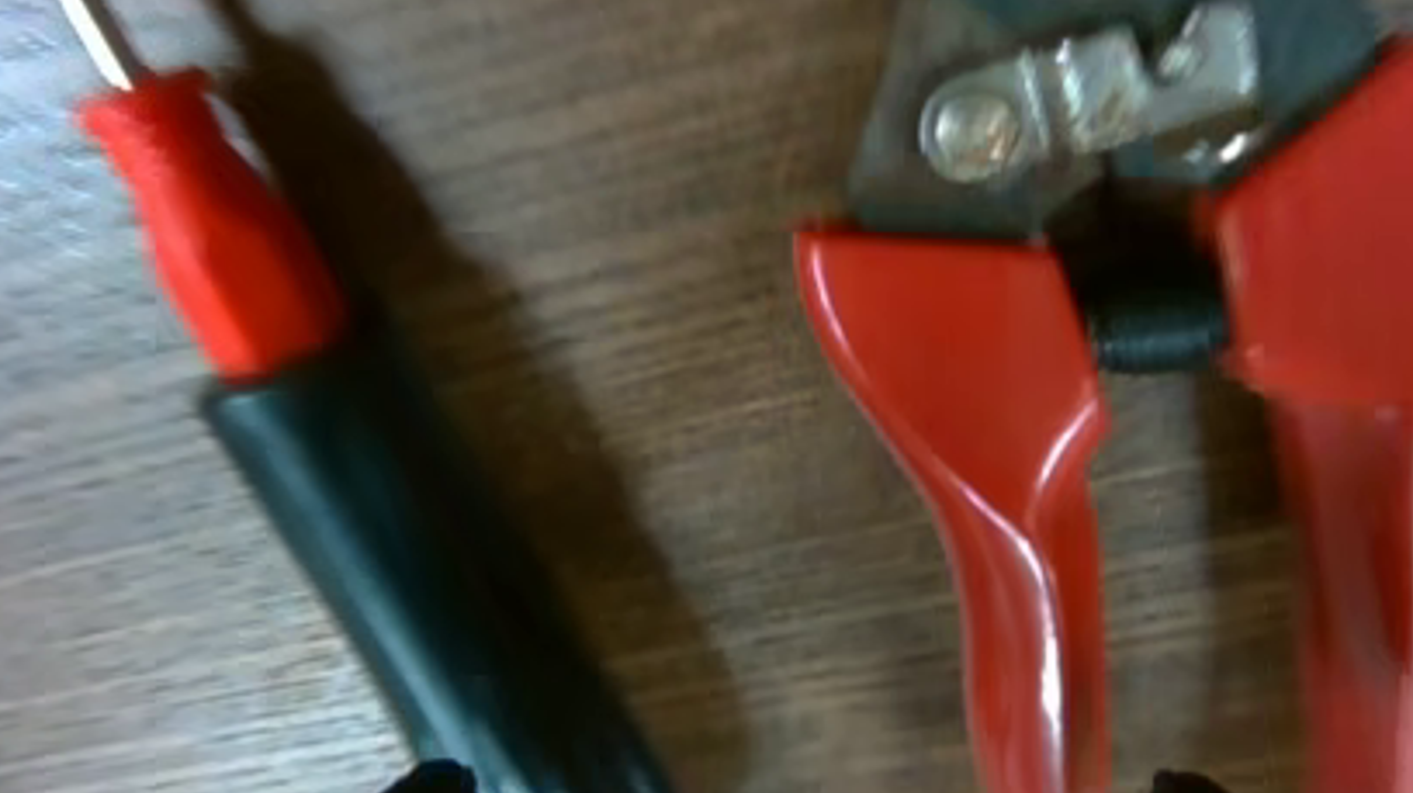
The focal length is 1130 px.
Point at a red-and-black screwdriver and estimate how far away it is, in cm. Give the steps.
Pixel: (410, 548)
Opposite edges: (215, 433), (378, 336)
Apparent span = √((378 − 215)² + (433 − 336)²) = 190 px
Real span ≈ 1.6 cm
Distance = focal length × real span ÷ apparent span = 1130 × 1.6 ÷ 190 = 9.5 cm
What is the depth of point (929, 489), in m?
0.10
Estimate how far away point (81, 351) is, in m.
0.11
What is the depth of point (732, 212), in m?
0.10
